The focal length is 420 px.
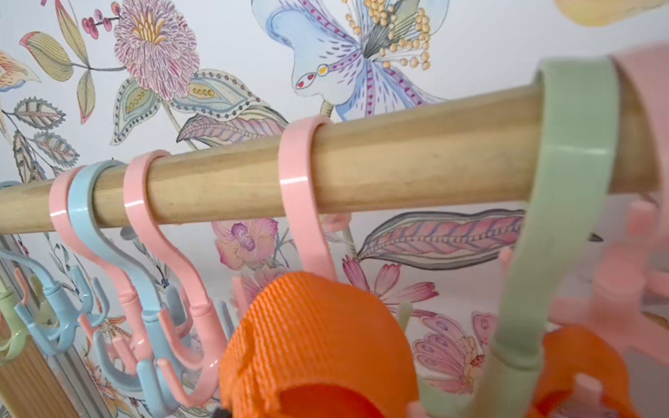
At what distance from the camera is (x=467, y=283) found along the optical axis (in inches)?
14.50

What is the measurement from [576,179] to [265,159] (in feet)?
0.28

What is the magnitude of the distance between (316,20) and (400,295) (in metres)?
0.23

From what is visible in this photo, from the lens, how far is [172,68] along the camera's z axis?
359 mm

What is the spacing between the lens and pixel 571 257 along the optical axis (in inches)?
4.72

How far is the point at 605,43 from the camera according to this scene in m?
0.27

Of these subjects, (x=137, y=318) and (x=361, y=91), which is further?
(x=361, y=91)

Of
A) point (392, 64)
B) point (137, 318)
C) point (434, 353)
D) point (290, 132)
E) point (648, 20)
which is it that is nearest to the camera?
point (290, 132)

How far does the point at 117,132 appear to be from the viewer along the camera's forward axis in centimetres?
42.0

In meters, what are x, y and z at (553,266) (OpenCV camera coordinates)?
(0.053, 0.013, 0.123)

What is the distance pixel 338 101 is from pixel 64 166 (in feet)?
1.25

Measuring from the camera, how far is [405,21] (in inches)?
11.27

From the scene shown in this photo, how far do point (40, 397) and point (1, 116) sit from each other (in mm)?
352

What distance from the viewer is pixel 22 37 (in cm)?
40.5

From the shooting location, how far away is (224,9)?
31.8 centimetres

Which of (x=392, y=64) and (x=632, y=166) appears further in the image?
(x=392, y=64)

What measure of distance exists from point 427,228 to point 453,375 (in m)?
0.14

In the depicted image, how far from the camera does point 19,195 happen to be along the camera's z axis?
0.20 metres

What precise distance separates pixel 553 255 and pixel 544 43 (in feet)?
0.64

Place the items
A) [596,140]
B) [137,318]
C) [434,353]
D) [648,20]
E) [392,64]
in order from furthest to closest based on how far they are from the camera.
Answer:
[434,353] → [392,64] → [648,20] → [137,318] → [596,140]

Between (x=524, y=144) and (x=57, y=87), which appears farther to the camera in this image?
(x=57, y=87)

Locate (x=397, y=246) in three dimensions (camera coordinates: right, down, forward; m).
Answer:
(0.048, 0.029, 0.374)

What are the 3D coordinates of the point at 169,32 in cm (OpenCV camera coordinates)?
(-14.6, -14.5, 34.2)
